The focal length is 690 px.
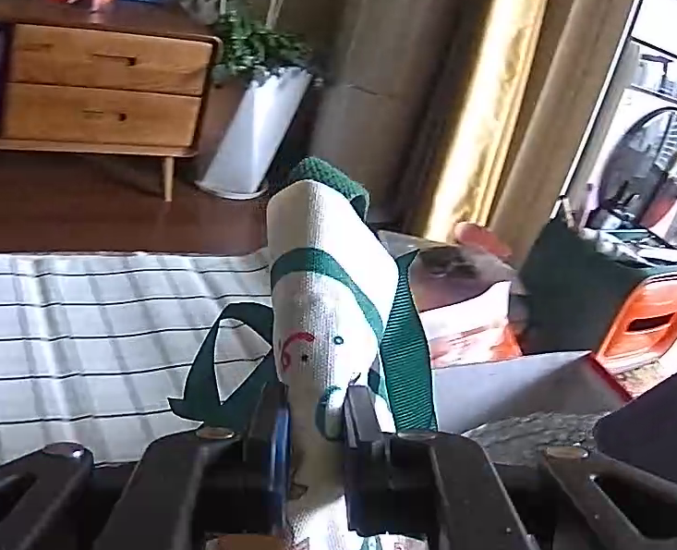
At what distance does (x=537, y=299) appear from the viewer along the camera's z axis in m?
0.741

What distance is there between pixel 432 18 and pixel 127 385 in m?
1.538

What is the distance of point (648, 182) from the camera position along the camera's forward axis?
225.7 cm

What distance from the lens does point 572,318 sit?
0.704 m

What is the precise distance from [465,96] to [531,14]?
11.39 inches

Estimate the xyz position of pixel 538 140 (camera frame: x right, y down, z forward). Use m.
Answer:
(0.565, -0.373, 1.865)

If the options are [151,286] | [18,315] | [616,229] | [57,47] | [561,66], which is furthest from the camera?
[561,66]

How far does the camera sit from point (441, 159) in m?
1.849

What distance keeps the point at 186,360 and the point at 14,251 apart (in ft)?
3.631

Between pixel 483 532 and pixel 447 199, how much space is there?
183.9cm

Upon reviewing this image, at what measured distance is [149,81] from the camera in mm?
1642

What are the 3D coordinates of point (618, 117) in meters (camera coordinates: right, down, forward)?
(0.851, -0.465, 1.939)

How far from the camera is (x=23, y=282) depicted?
0.596 m

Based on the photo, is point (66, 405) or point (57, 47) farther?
point (57, 47)

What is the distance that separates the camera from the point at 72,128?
161.2 cm

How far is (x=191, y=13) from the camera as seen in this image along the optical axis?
5.934 ft

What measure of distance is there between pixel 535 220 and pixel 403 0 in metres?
0.718

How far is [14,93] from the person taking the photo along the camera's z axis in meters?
1.496

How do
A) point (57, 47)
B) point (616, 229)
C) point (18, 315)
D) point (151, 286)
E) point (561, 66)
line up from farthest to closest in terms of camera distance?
point (561, 66) → point (57, 47) → point (616, 229) → point (151, 286) → point (18, 315)

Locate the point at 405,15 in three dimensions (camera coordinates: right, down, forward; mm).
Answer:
(187, -702, 1785)

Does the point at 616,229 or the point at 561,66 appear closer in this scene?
the point at 616,229

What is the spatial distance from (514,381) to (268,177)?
1.657 metres

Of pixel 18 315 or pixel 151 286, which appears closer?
pixel 18 315
